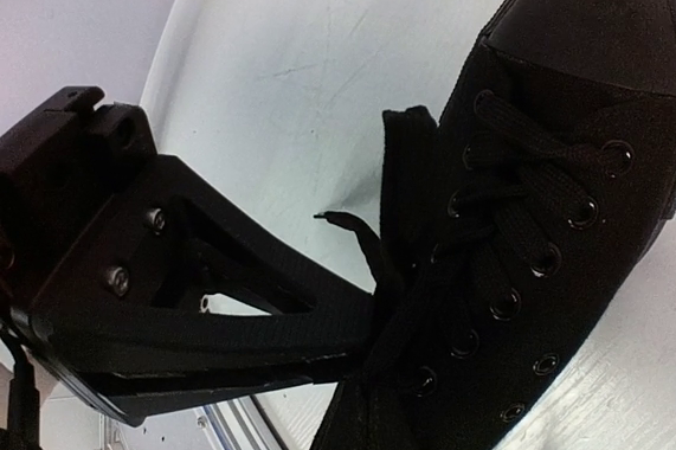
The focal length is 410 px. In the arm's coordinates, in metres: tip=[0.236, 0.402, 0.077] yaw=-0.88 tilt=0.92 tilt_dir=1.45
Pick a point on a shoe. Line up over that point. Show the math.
Shoe: pixel (525, 204)
Spot straight below the gripper: (431, 367)
Gap right in the image: about 0.026 m
Gap up in the image: about 0.047 m
Image right, in the arm's axes = (cos(yaw), sin(yaw)) = (cos(-0.88), sin(-0.88)) = (0.637, -0.771)
Image up, in the arm's axes = (-sin(yaw), cos(yaw)) = (0.771, 0.637)
Move = gap right * image right + gap up * image up = 0.026 * (0.637, -0.771) + 0.047 * (0.771, 0.637) = (0.053, 0.010) m
Goal = tip + move = (0.236, 0.402) + (0.053, 0.010) = (0.289, 0.412) m
Distance to move = sqrt(0.053^2 + 0.010^2) = 0.054 m
Lined up already (within 0.02 m)? 0.054 >= 0.02, so no
